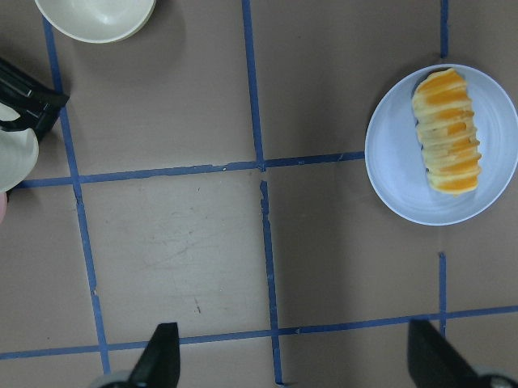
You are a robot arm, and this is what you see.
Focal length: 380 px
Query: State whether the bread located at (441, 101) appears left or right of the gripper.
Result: Right, judging by the image.
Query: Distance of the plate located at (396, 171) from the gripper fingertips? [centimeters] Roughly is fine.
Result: It's 38 centimeters.
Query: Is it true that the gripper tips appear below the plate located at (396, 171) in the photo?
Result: Yes.
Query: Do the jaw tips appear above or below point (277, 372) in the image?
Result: The jaw tips appear above point (277, 372) in the image.
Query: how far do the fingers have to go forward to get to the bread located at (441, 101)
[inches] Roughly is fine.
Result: Approx. 12 inches.
